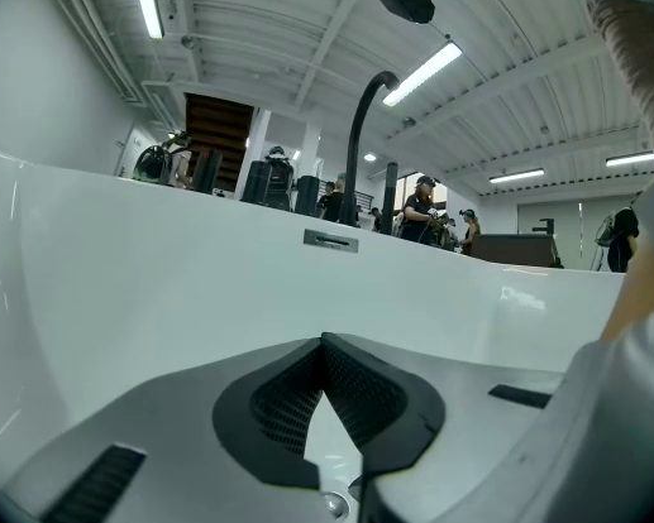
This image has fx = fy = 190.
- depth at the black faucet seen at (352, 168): 39.5 cm.
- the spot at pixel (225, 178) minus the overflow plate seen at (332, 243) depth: 341.9 cm.
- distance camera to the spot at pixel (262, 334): 31.3 cm.
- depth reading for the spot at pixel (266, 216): 30.4 cm.
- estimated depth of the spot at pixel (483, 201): 450.0 cm.
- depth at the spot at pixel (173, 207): 24.6 cm.
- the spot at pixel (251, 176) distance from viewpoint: 30.5 cm.
